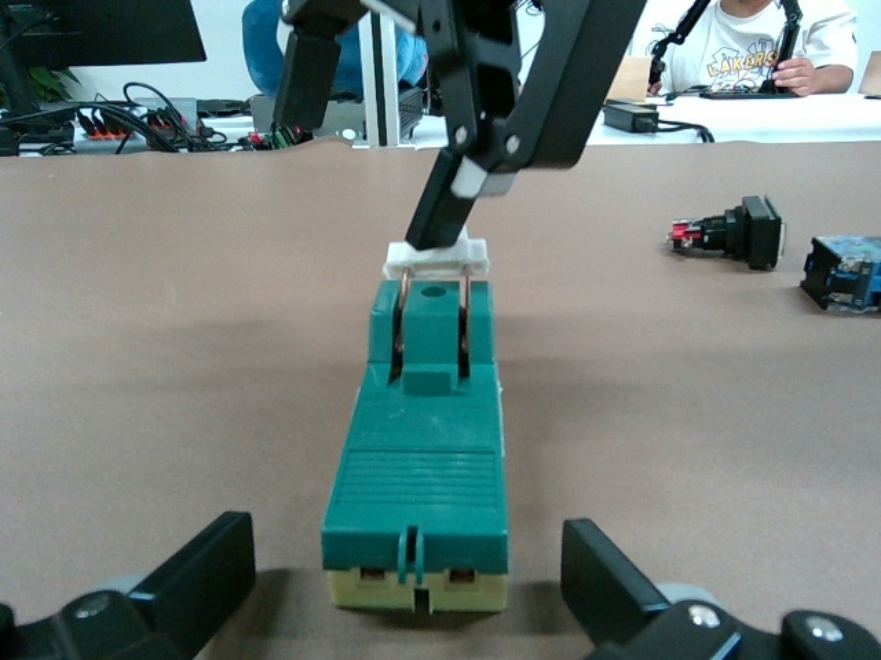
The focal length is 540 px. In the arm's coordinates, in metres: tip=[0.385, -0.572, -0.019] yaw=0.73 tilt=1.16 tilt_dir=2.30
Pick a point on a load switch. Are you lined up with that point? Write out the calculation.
Load switch: at (420, 475)
Going straight down, the gripper lands at: (411, 537)
Gap right in the image ≈ 0.005 m
Gap up in the image ≈ -0.015 m, after correcting for the viewing angle (in raw pixels, the point is above the landing spot)
Image right, in the arm's axes = (cos(yaw), sin(yaw)) = (cos(0.73), sin(0.73)) = (0.745, 0.667)
Image up, in the arm's axes = (-sin(yaw), cos(yaw)) = (-0.667, 0.745)
Move = gap right * image right + gap up * image up = 0.005 * (0.745, 0.667) + (-0.015) * (-0.667, 0.745) = (0.014, -0.008) m
Goal = tip + move = (0.385, -0.572) + (0.014, -0.008) = (0.399, -0.580) m
Length of the move = sqrt(0.014^2 + (-0.008)^2) = 0.016 m
Lined up (within 0.02 m)? 0.016 < 0.02, so yes
